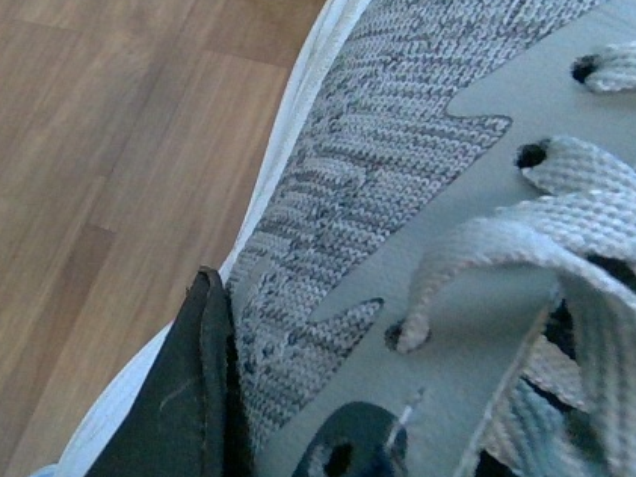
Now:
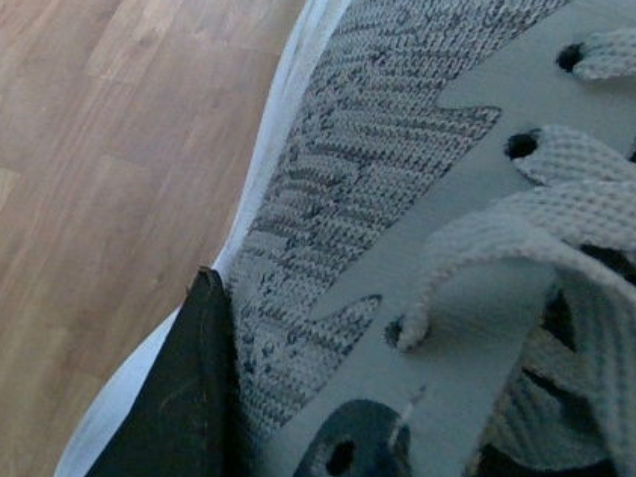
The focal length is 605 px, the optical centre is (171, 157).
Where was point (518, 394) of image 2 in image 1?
on the gripper
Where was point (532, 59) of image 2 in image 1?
moved
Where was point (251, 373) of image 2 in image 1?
on the gripper
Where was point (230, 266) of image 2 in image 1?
on the gripper
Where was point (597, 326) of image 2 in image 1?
on the gripper
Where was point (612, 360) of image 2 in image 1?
on the gripper
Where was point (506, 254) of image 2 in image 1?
on the gripper
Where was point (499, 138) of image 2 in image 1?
moved
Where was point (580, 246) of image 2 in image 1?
on the gripper
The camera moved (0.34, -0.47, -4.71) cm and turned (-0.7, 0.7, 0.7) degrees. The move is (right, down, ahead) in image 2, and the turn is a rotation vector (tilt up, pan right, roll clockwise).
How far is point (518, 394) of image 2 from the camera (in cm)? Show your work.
In image 1: it moves with the camera, so can't triangulate
Depth by eye ≈ 6.0 cm
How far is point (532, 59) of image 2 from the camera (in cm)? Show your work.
In image 1: it moved, so can't triangulate
Depth by eye ≈ 7.4 cm
